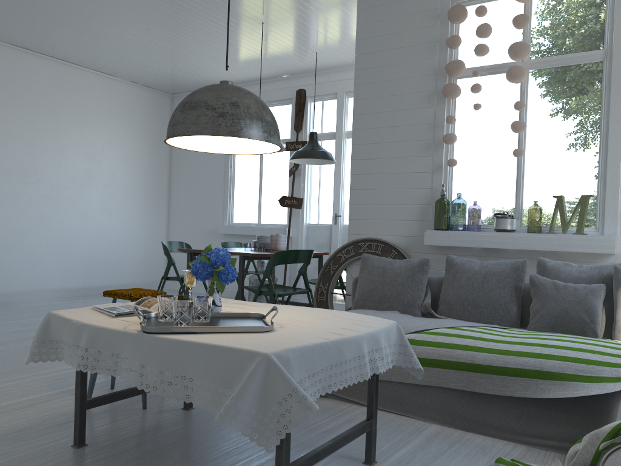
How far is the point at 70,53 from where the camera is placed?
7.96m

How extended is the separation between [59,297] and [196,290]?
7.53 feet

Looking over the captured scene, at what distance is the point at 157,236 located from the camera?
10.0 metres

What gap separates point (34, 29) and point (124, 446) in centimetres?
626

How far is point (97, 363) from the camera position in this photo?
238 cm

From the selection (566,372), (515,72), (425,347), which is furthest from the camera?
(515,72)

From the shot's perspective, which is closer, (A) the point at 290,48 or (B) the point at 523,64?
(B) the point at 523,64

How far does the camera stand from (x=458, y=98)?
4835 mm

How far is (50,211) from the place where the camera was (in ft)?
27.1

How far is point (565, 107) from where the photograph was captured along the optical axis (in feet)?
14.3

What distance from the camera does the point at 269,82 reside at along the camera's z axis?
890 centimetres

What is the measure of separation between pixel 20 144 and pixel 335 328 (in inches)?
279

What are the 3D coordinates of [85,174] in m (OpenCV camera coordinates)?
(-3.65, -1.11, 8.73)

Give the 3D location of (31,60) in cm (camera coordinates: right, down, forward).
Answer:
(-411, -268, 791)

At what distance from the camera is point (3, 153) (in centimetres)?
764

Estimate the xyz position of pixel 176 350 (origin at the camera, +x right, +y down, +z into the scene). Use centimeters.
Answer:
(-54, 43, 216)

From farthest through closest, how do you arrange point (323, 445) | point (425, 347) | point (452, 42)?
point (452, 42), point (425, 347), point (323, 445)

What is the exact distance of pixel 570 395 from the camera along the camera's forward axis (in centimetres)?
287

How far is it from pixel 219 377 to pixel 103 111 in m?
8.01

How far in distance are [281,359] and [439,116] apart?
3478 millimetres

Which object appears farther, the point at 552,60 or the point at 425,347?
the point at 552,60

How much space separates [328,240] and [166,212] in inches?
141

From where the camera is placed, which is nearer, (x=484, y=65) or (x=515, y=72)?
(x=515, y=72)
